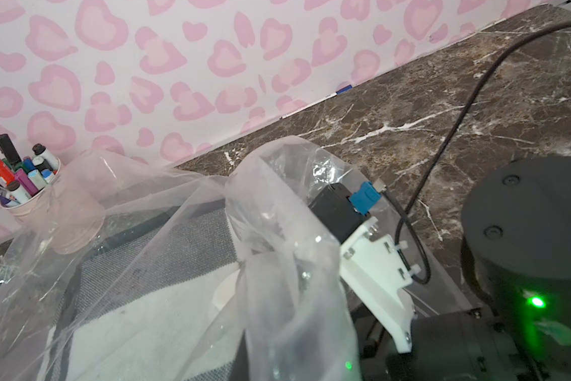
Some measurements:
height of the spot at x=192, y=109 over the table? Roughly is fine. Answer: 65 millimetres
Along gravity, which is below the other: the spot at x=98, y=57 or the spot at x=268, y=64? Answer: the spot at x=268, y=64
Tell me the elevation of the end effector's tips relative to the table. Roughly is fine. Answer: 266 millimetres
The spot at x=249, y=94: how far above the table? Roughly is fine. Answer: 49 millimetres
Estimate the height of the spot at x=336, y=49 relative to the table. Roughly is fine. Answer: 61 millimetres
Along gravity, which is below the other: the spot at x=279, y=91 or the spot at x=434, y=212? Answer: the spot at x=434, y=212
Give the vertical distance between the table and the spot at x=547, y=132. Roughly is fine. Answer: 0 millimetres
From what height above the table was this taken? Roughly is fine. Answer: 362 millimetres
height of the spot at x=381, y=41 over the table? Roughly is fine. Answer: 40 millimetres
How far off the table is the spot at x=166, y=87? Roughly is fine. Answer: 120 millimetres
